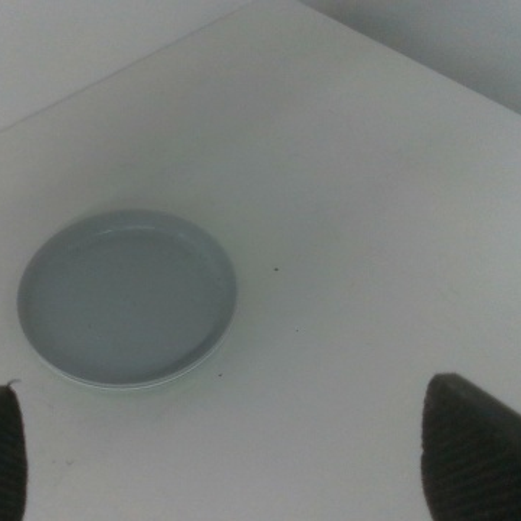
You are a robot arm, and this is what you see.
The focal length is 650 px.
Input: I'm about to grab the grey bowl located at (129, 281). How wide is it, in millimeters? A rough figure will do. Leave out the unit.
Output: 191
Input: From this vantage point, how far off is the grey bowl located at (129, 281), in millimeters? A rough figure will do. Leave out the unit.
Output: 604
